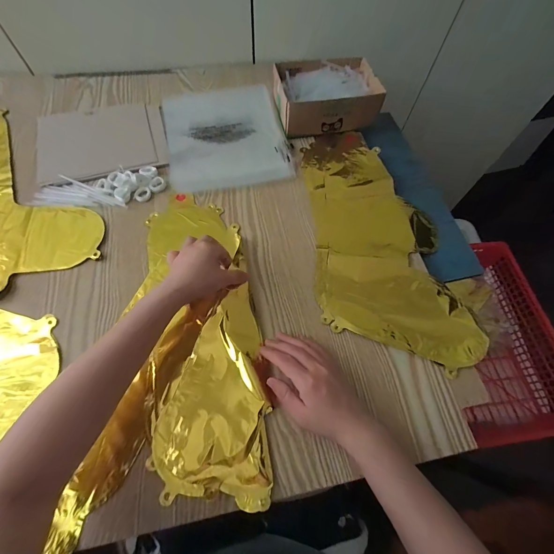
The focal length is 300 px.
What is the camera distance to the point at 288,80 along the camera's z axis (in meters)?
0.568

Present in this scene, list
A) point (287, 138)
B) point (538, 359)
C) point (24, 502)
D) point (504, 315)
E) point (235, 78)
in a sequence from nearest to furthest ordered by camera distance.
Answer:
1. point (24, 502)
2. point (287, 138)
3. point (235, 78)
4. point (538, 359)
5. point (504, 315)

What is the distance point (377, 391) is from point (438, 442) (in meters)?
0.085

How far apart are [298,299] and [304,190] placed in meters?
0.203

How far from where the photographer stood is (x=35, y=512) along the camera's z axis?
0.751 feet

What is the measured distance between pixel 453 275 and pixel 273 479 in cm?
40.1

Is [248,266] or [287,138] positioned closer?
[248,266]

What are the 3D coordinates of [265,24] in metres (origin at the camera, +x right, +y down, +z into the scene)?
(-0.025, -0.547, 0.642)

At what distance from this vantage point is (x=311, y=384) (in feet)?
1.053

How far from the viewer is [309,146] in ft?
1.855

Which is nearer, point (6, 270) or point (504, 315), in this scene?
point (6, 270)

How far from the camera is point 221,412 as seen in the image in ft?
1.151

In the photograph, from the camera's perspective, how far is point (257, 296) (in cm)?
42.4

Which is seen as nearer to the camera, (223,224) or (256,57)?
(223,224)

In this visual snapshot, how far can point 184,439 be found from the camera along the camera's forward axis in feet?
1.116

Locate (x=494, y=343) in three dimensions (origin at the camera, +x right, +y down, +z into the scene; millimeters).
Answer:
(587, 179, 798)

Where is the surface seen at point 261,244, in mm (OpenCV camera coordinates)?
(-24, -51, 464)

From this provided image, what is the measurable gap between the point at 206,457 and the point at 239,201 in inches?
14.58

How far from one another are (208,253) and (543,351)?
2.798 feet

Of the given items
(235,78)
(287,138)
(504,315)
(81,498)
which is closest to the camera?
(81,498)

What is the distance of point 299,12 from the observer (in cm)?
63.3

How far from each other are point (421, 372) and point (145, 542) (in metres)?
0.453

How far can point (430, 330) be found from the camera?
0.407 meters
